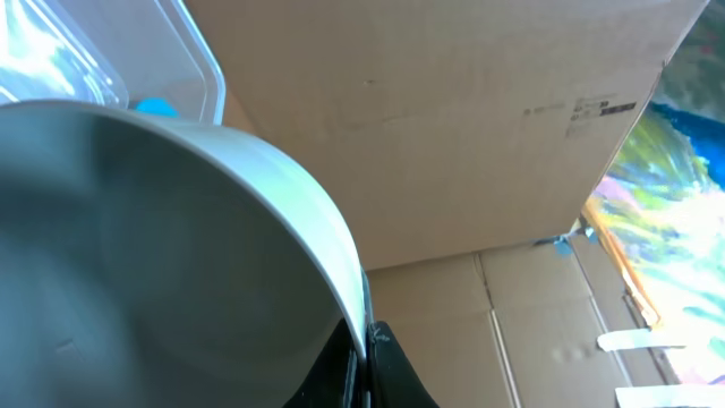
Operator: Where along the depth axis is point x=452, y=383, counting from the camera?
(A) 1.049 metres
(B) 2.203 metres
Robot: (A) 1.049 metres
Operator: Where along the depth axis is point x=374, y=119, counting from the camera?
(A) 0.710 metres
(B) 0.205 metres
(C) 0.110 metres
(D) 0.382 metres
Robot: (A) 0.710 metres
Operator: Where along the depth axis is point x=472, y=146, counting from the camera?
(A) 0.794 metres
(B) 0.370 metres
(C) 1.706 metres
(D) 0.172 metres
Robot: (A) 0.794 metres
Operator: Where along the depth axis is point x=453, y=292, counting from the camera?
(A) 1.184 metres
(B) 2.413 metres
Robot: (A) 1.184 metres
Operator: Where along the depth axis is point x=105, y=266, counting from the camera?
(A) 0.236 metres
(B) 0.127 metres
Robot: (B) 0.127 metres
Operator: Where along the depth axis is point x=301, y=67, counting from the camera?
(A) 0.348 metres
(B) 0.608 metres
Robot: (B) 0.608 metres
